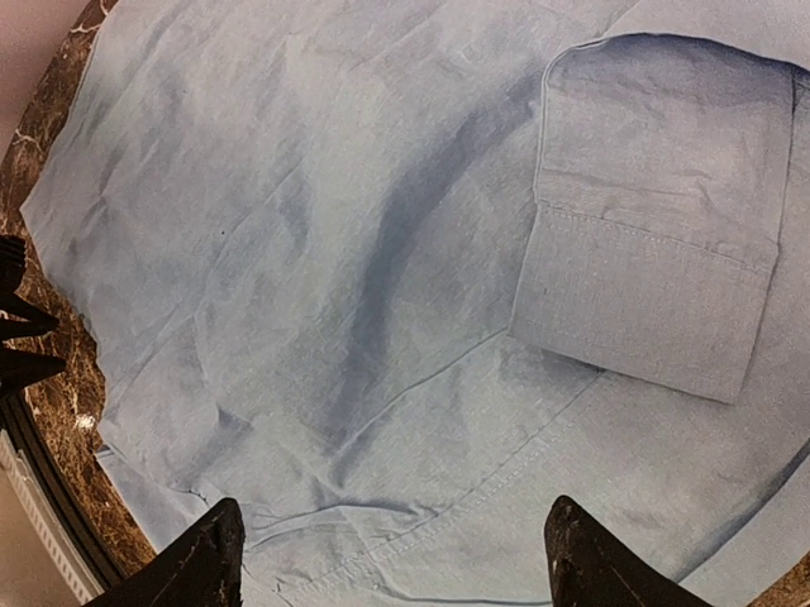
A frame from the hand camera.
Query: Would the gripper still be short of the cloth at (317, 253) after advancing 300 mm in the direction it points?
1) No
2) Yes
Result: 1)
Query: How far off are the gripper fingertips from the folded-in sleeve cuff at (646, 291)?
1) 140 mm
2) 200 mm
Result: 1)
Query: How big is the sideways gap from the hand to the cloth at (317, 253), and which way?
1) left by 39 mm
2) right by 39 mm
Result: 1)
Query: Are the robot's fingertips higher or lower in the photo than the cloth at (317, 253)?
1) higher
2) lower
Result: 2)
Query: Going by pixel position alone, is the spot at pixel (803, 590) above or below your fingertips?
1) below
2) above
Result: 1)
